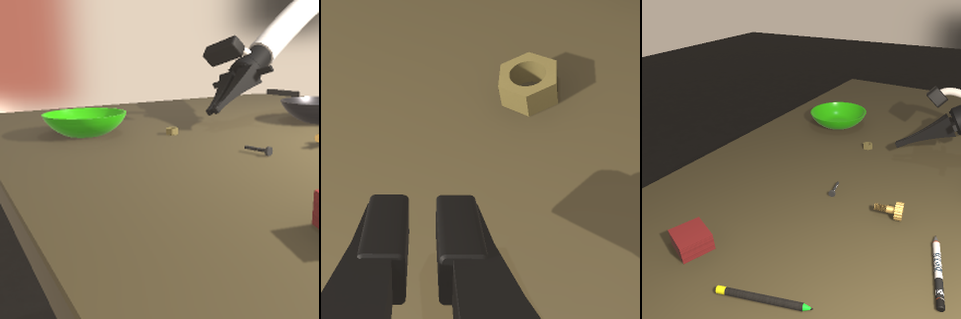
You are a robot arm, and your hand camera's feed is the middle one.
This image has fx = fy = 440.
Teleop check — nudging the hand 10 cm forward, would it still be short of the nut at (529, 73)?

no

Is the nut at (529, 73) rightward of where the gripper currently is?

yes

